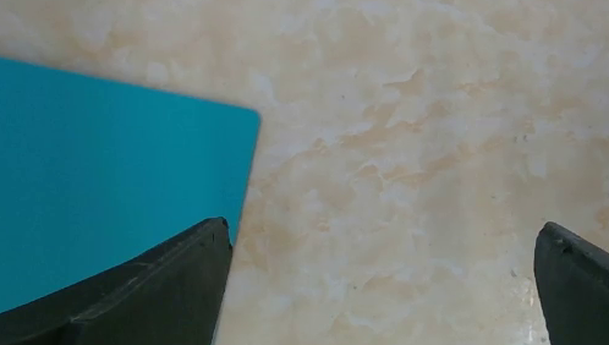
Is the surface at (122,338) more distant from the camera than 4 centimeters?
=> yes
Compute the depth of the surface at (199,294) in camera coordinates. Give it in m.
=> Its depth is about 0.132 meters.
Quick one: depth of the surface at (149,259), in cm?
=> About 11.7 centimeters from the camera.
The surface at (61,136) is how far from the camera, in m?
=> Depth: 0.338 meters.
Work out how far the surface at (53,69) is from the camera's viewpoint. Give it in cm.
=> 35.1 centimeters or so.
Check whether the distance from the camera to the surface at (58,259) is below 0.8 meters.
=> yes
